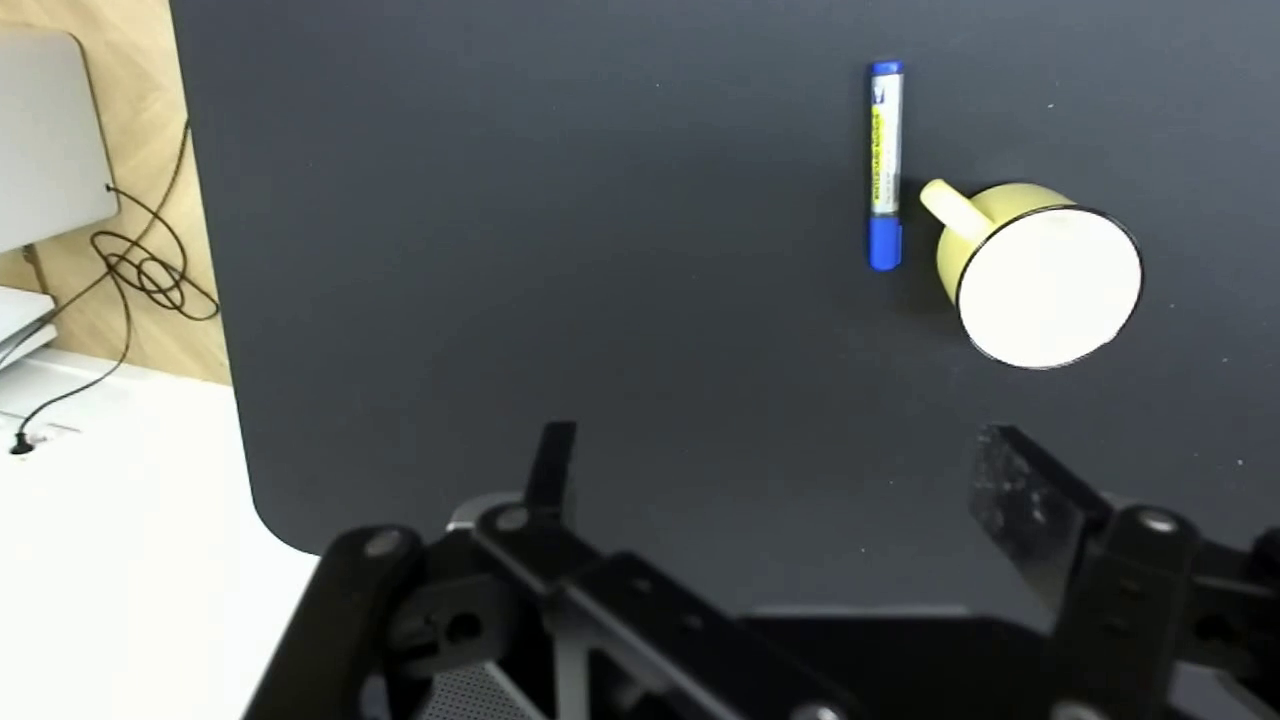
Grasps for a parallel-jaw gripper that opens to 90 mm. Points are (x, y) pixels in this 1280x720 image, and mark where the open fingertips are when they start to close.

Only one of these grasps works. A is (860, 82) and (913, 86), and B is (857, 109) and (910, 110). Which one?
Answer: B

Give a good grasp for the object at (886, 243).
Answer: [[848, 157], [920, 128]]

